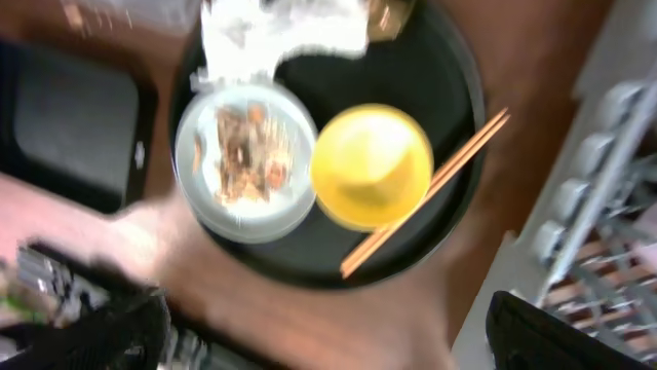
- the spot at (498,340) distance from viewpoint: 4 inches
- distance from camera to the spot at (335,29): 13 inches
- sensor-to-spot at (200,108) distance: 16 inches
